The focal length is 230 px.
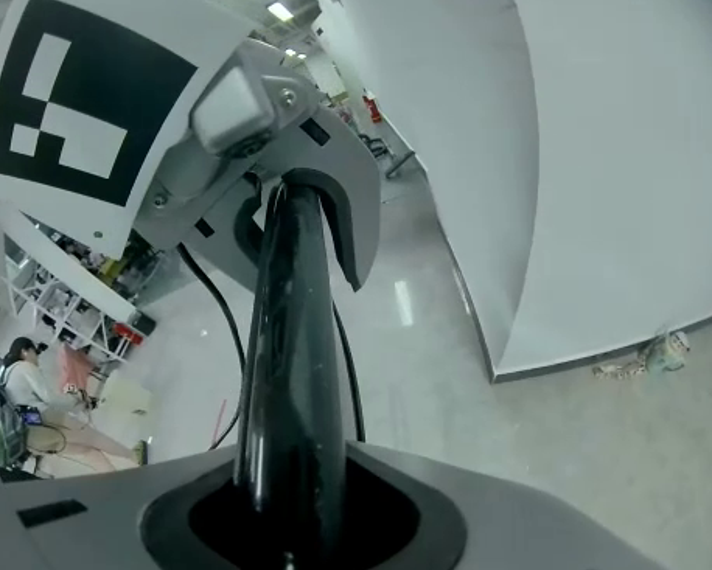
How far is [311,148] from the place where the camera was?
4.17 inches

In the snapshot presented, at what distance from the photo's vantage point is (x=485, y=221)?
638 mm

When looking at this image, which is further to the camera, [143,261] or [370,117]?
[143,261]

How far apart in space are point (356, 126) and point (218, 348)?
2.30 m

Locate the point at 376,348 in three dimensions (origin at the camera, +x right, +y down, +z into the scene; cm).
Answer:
(10.6, 30.1, 111.2)

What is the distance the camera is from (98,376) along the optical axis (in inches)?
85.63

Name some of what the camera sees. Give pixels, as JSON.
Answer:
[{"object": "tube", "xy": [291, 367]}]

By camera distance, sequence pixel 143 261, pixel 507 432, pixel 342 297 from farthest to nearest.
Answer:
1. pixel 143 261
2. pixel 342 297
3. pixel 507 432

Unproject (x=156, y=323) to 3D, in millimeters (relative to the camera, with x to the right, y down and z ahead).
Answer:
(-2615, 434, 2394)

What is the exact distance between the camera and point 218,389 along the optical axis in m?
1.27

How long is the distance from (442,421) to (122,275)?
613.5 centimetres

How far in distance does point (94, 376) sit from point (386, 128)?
215.24 inches

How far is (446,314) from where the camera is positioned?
110.9cm

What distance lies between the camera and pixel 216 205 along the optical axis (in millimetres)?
106

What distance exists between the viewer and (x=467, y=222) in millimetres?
847

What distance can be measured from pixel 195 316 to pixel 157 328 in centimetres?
92.7

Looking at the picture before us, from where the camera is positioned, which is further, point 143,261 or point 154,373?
point 143,261

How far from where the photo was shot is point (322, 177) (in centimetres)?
11.6
